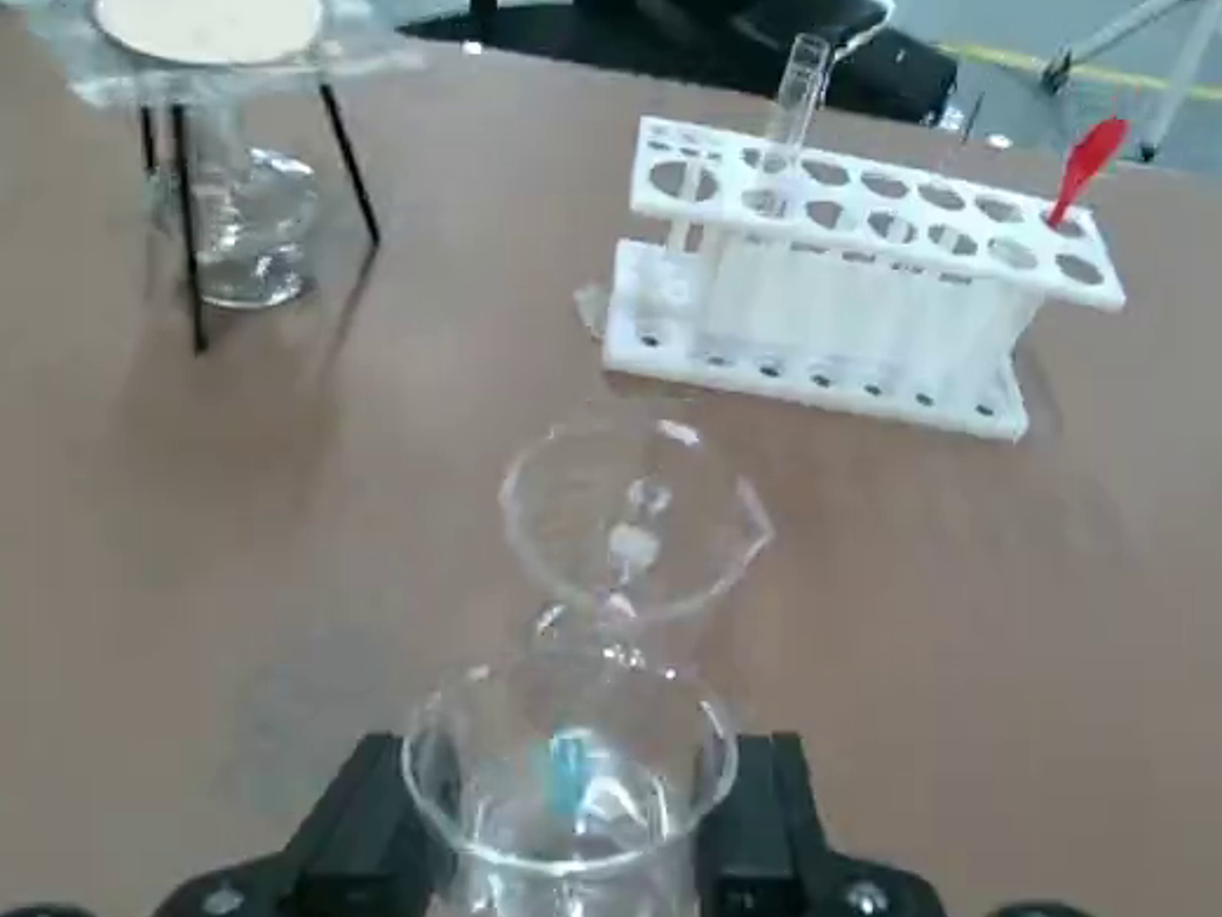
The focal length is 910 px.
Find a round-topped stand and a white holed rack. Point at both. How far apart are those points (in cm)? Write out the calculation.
Round-topped stand: at (205, 19), depth ≈ 34.7 cm
White holed rack: at (815, 357), depth ≈ 47.0 cm
Gap across the image ≈ 28.3 cm
Depth gap = 47.0 - 34.7 = 12.3 cm
Total distance = sqrt(gap across the image^2 + depth gap^2) = sqrt(28.3^2 + 12.3^2) = 30.9 cm
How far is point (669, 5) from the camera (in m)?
1.288
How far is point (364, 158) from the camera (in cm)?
52.7
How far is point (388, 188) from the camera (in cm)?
51.3
